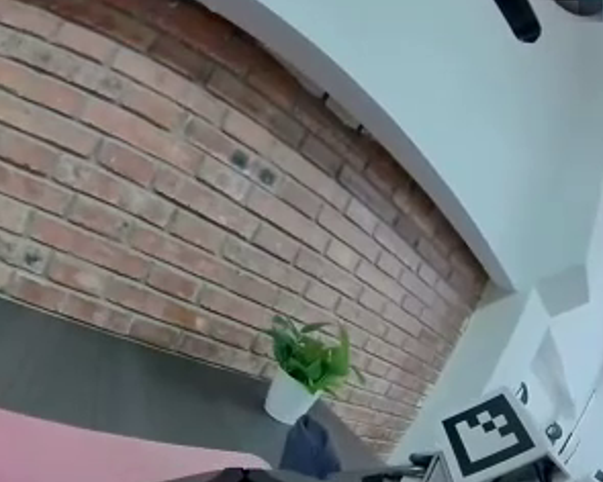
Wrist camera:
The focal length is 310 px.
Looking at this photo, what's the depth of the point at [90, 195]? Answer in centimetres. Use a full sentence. The distance from the camera to the point at [90, 195] is 49.7 centimetres.
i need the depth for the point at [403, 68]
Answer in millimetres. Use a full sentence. In this image, the depth of the point at [403, 68] is roughly 694 millimetres.
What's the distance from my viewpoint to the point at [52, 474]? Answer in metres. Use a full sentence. The camera sees the point at [52, 474] at a depth of 0.159 metres.
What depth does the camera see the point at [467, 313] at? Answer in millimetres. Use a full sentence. The point at [467, 313] lies at roughly 1216 millimetres from the camera.
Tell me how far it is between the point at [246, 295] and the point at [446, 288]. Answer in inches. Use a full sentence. Going straight from the point at [246, 295] to the point at [446, 288] covers 30.5 inches.
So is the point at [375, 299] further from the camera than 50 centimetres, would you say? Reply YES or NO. YES
